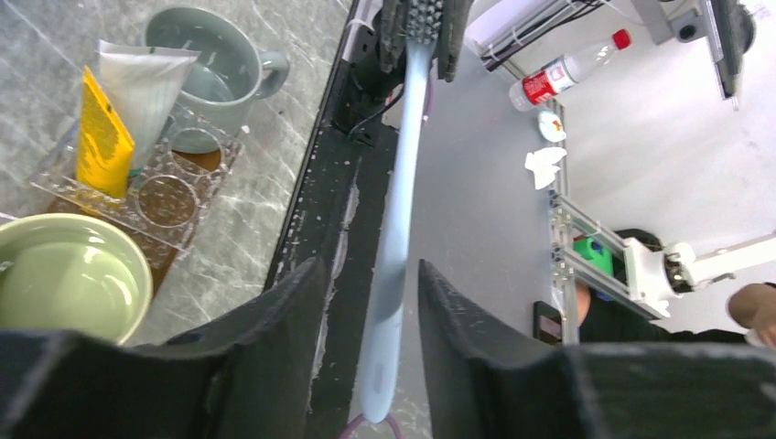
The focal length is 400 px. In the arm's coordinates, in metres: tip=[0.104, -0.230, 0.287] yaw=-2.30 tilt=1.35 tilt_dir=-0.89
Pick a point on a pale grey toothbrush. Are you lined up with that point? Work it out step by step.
Pale grey toothbrush: pixel (389, 270)
Where the gripper would land if lowered straight down: (370, 268)
Error right in the picture ≈ 0.003 m
Error up in the picture ≈ -0.002 m
Picture right, in the arm's axes = (cos(yaw), sin(yaw)) = (cos(-2.30), sin(-2.30)) = (-0.666, -0.746)
Picture up, in the arm's axes = (-sin(yaw), cos(yaw)) = (0.746, -0.666)
Move = error right × picture right + error up × picture up = 0.003 × (-0.666, -0.746) + (-0.002) × (0.746, -0.666) = (-0.003, -0.001) m
New position = tip + move = (0.104, -0.230) + (-0.003, -0.001) = (0.101, -0.231) m
Distance to move = √((-0.003)² + (-0.001)²) = 0.003 m
Lined up (within 0.02 m)? 0.003 < 0.02, so yes
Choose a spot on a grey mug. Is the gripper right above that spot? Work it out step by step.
Grey mug: pixel (224, 84)
Where the gripper would land if lowered straight down: (370, 268)
Error right in the picture ≈ -0.037 m
Error up in the picture ≈ 0.242 m
Picture right, in the arm's axes = (cos(yaw), sin(yaw)) = (cos(-2.30), sin(-2.30)) = (-0.666, -0.746)
Picture up, in the arm's axes = (-sin(yaw), cos(yaw)) = (0.746, -0.666)
Move = error right × picture right + error up × picture up = -0.037 × (-0.666, -0.746) + 0.242 × (0.746, -0.666) = (0.205, -0.134) m
New position = tip + move = (0.104, -0.230) + (0.205, -0.134) = (0.309, -0.364) m
Distance to move = √(0.205² + (-0.134)²) = 0.245 m
Lined up (within 0.02 m)? 0.245 ≥ 0.02, so no
